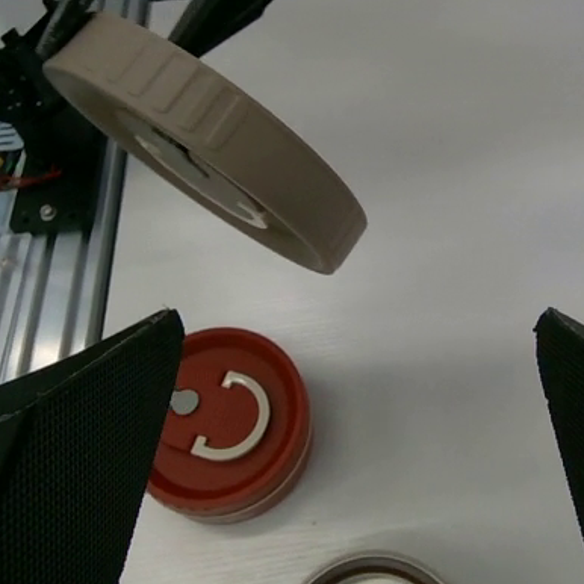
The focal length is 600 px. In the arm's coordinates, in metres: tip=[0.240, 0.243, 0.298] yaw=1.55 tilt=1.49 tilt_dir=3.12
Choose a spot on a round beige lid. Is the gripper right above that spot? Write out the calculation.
Round beige lid: pixel (152, 96)
Spot straight below the gripper: (351, 533)
Offset right in the image ~ -0.051 m
Offset up in the image ~ 0.046 m
Image right, in the arm's axes = (cos(yaw), sin(yaw)) = (cos(1.55), sin(1.55)) = (0.021, 1.000)
Image up, in the arm's axes = (-sin(yaw), cos(yaw)) = (-1.000, 0.021)
Move = offset right * image right + offset up * image up = -0.051 * (0.021, 1.000) + 0.046 * (-1.000, 0.021) = (-0.047, -0.050) m
Target = tip + move = (0.240, 0.243) + (-0.047, -0.050) = (0.193, 0.193) m
Distance to move = sqrt((-0.047)**2 + (-0.050)**2) = 0.069 m
Lined up (within 0.02 m)? 0.069 >= 0.02, so no
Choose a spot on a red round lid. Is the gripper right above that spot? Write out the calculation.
Red round lid: pixel (233, 451)
Spot straight below the gripper: (351, 533)
Offset right in the image ~ -0.070 m
Offset up in the image ~ 0.035 m
Image right, in the arm's axes = (cos(yaw), sin(yaw)) = (cos(1.55), sin(1.55)) = (0.021, 1.000)
Image up, in the arm's axes = (-sin(yaw), cos(yaw)) = (-1.000, 0.021)
Move = offset right * image right + offset up * image up = -0.070 * (0.021, 1.000) + 0.035 * (-1.000, 0.021) = (-0.036, -0.069) m
Target = tip + move = (0.240, 0.243) + (-0.036, -0.069) = (0.204, 0.174) m
Distance to move = sqrt((-0.036)**2 + (-0.069)**2) = 0.078 m
Lined up (within 0.02 m)? 0.078 >= 0.02, so no
